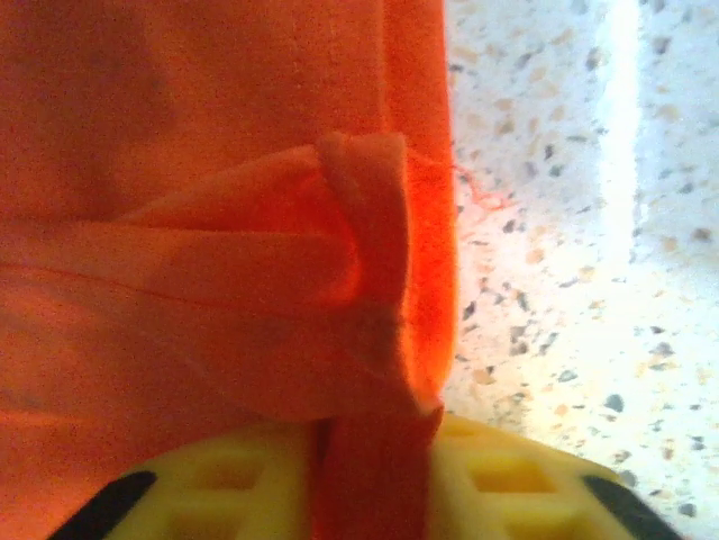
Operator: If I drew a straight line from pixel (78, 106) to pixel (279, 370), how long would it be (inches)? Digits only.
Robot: 2.6
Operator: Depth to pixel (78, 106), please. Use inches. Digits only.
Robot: 3.4
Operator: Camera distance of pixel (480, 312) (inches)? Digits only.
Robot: 3.2
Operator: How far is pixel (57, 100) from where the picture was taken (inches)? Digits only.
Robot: 3.4
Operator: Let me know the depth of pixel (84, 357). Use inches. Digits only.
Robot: 3.7
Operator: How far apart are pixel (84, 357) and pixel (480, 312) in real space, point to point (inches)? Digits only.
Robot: 3.3
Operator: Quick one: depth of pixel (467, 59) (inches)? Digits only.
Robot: 2.8
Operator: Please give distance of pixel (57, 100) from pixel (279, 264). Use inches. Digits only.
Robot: 2.2
